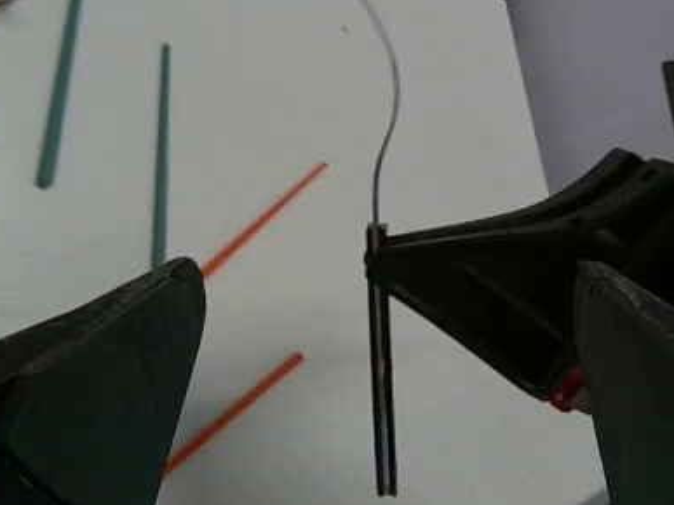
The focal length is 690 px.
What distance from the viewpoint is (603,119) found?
90.2 centimetres

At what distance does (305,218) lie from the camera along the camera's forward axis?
1.717ft

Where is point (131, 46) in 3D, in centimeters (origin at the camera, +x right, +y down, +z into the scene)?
(-12.9, -13.1, 43.8)

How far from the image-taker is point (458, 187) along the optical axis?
2.329 ft

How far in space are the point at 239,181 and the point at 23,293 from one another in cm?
16.6

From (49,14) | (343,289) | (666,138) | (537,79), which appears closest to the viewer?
(49,14)

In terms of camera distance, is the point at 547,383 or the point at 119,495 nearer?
the point at 119,495

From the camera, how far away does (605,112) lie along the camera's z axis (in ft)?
2.955

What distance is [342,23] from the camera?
0.619 metres

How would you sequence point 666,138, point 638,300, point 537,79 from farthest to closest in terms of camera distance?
point 537,79, point 666,138, point 638,300

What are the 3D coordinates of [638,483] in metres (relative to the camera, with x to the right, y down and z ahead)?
(0.047, 0.036, 0.104)

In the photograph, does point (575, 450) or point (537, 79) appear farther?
point (537, 79)

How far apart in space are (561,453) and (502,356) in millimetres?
555

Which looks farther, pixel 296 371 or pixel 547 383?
pixel 296 371

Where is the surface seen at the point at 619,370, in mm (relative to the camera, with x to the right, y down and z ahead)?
(47, 20, 112)

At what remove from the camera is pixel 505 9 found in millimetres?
934

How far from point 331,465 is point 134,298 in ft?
1.288

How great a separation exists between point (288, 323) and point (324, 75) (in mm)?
222

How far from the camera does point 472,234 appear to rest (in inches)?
9.93

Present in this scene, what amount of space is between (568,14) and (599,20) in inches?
1.96

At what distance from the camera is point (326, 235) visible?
0.536 m

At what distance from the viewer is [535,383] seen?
0.250 metres

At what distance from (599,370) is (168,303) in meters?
0.081
